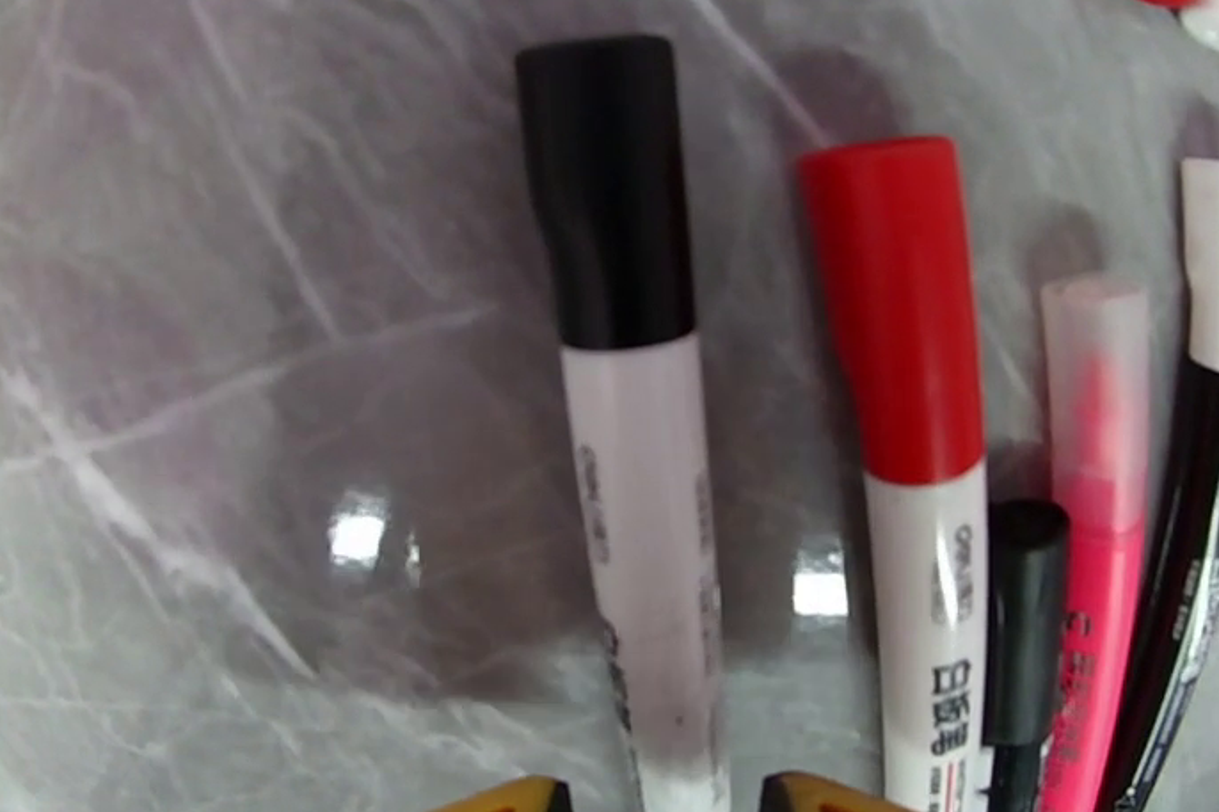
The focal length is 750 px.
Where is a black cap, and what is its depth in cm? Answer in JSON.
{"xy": [597, 96], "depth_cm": 6.5}
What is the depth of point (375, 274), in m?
0.081
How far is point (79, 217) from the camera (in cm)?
7.1
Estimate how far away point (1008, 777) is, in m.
0.108
